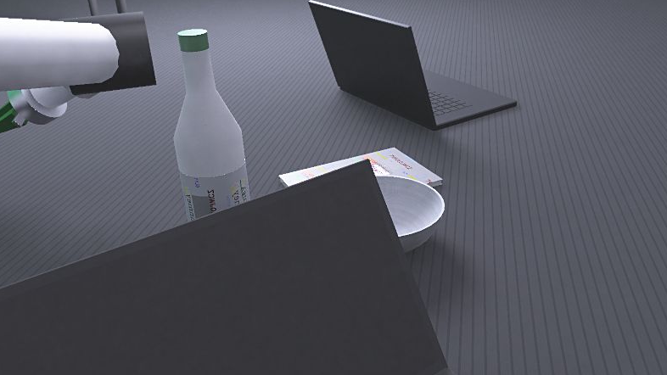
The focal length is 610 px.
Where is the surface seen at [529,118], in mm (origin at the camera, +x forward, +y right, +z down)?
(1198, 389, -138)

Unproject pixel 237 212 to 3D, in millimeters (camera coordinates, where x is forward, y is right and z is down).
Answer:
(520, -82, 21)

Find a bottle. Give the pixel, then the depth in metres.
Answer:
(207, 137), 0.659 metres

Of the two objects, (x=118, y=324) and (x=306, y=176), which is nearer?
(x=118, y=324)

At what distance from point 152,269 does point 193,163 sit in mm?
212

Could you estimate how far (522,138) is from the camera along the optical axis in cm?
110.9

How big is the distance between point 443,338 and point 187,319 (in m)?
0.287

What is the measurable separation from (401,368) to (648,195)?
0.548 m

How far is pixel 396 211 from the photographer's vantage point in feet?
2.827

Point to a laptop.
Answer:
(395, 70)

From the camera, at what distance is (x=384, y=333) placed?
0.564 meters

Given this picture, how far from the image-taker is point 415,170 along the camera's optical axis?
990 mm

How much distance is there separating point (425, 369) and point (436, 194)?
0.292 m

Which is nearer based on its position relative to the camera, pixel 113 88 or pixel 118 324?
pixel 118 324

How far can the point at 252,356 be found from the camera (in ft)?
1.647

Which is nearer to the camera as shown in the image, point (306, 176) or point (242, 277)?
point (242, 277)

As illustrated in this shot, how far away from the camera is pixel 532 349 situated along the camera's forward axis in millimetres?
621

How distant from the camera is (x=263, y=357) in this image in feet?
1.661

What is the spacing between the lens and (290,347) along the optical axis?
0.519 meters
